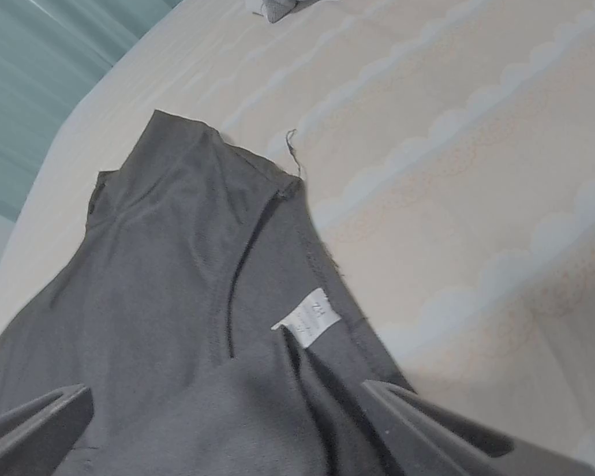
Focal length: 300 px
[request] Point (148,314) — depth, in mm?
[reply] 188 mm, roughly.
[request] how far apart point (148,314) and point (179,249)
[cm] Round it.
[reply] Just about 5 cm.
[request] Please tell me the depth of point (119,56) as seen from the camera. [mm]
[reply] 1155 mm, roughly.
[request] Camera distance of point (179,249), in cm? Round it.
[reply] It's about 20 cm away.
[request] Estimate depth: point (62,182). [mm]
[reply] I'd say 532 mm.
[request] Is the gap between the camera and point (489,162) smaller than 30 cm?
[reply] Yes.
